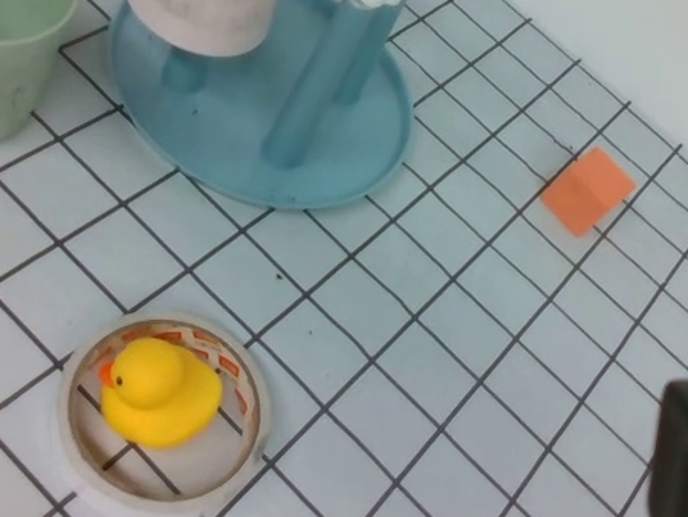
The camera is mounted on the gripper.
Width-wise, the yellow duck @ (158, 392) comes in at 4 cm.
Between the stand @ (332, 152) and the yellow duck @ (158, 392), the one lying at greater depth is the stand.
